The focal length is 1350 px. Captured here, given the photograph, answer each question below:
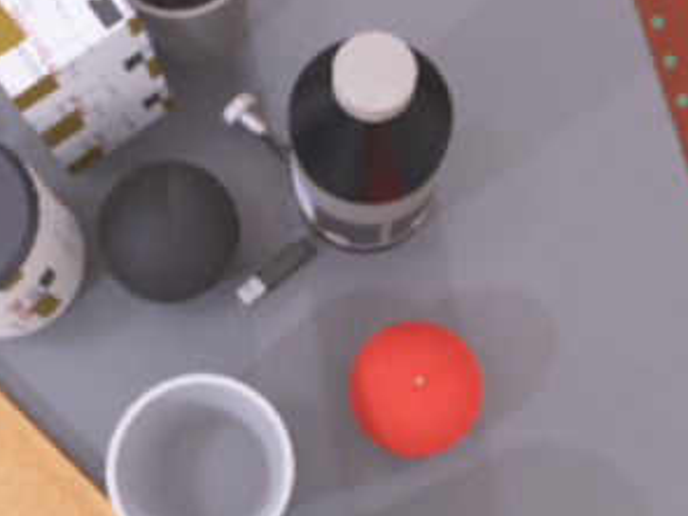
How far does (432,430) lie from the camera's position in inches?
23.41

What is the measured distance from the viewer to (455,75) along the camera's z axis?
0.674 m

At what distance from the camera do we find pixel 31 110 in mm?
558

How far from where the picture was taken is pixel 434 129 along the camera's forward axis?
524 millimetres

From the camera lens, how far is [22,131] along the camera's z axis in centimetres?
66.8

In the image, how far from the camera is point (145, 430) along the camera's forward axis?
586mm

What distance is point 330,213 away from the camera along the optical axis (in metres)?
0.586
